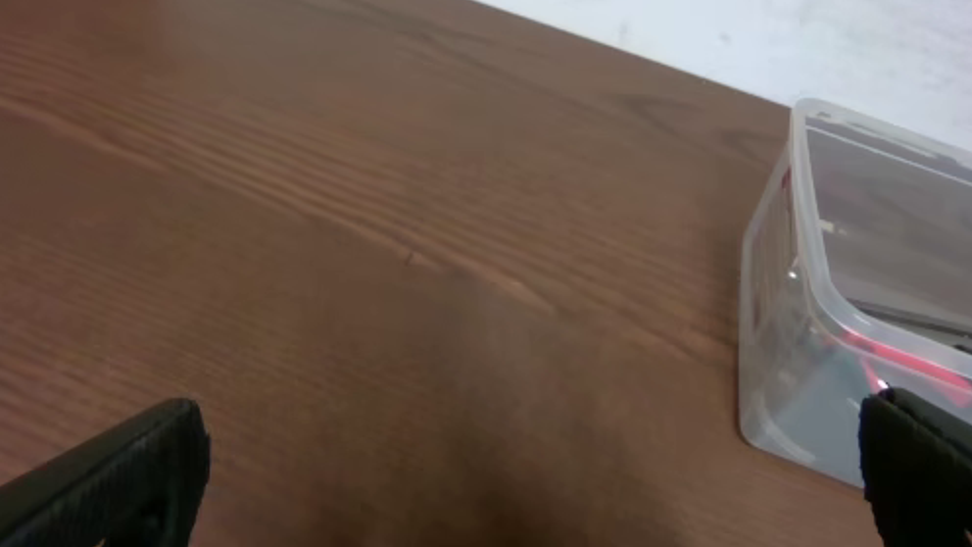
Operator: Along the approach axis only, how far from the fingertips to the box seen at (904, 226) in m? Return JSON.
Robot: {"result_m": 0.268}
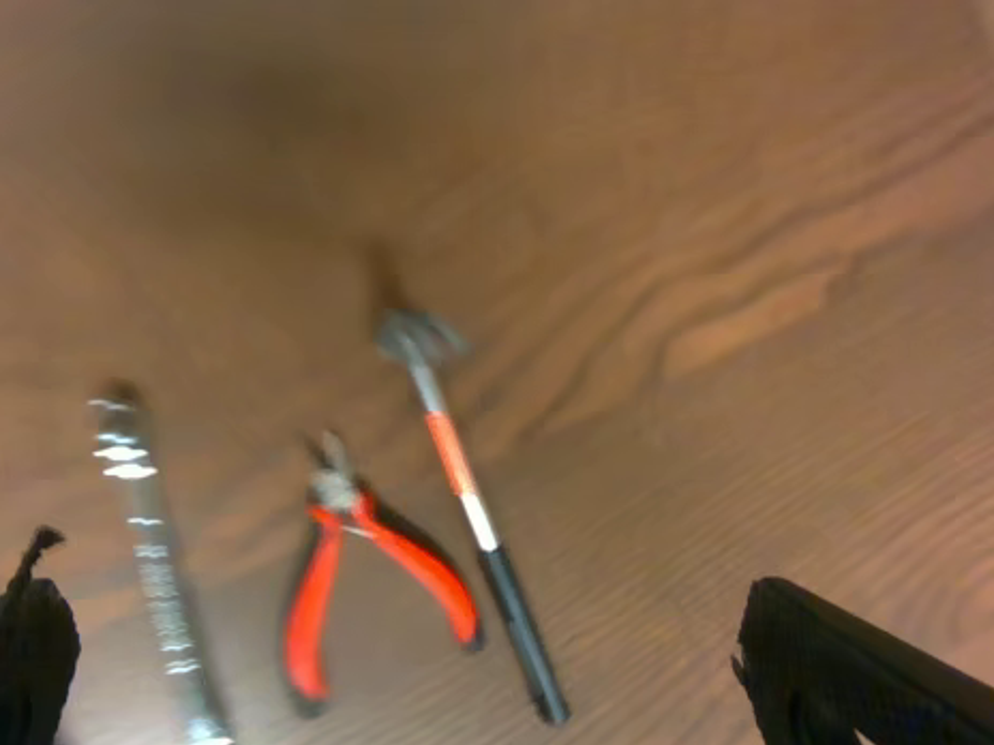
Operator: Along the approach axis only, how far from the fingertips to the hammer in m? Return JSON.
Robot: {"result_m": 0.213}
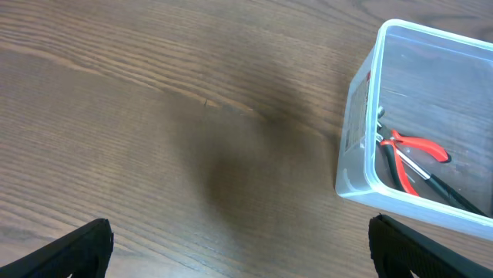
Operator: Along the approach axis only, how far from the fingertips to the box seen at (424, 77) in m? Return JSON.
Robot: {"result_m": 0.256}
